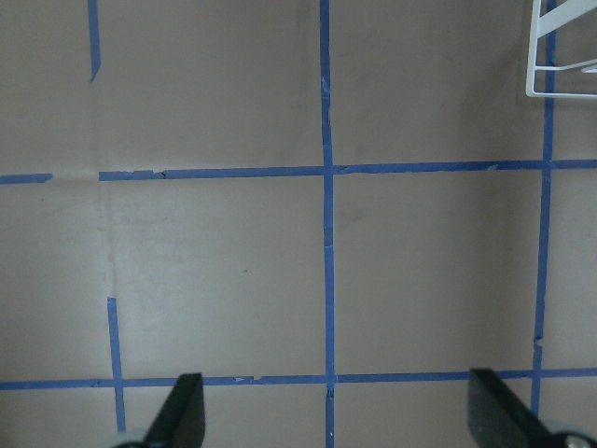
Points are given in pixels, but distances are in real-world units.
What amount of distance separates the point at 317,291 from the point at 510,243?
0.220 meters

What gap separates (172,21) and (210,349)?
1.179ft

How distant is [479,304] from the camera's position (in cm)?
48.9

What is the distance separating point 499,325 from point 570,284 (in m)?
0.091

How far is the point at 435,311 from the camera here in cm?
49.0

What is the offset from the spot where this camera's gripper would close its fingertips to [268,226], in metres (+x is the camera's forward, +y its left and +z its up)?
(0.319, 0.047, 0.055)

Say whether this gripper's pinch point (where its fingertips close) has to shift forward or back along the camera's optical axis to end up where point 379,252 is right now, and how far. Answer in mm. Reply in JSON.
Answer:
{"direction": "forward", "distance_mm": 322}

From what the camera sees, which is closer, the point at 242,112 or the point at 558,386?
the point at 242,112

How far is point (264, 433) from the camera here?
51.1 centimetres

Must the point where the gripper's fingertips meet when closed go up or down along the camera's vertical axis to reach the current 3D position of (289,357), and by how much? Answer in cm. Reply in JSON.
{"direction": "down", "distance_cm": 9.6}

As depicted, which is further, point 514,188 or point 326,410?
point 326,410

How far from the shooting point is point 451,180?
1.547 ft

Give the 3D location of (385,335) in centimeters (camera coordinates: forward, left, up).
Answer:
(49.5, -9.7, -12.7)

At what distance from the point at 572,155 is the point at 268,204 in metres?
0.333

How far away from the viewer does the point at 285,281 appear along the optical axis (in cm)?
48.7

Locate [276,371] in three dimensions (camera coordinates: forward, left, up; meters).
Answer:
(0.501, 0.028, -0.171)

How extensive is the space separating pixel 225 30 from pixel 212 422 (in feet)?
1.443

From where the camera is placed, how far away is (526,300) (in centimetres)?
48.8

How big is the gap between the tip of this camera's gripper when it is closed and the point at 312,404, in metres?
0.378

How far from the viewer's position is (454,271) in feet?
1.589

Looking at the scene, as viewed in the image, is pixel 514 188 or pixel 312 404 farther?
pixel 312 404

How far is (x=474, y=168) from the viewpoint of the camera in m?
0.470

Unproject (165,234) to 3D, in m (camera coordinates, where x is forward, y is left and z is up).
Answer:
(0.482, 0.150, -0.012)

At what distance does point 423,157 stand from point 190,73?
0.264 metres

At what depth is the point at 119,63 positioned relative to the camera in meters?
0.459
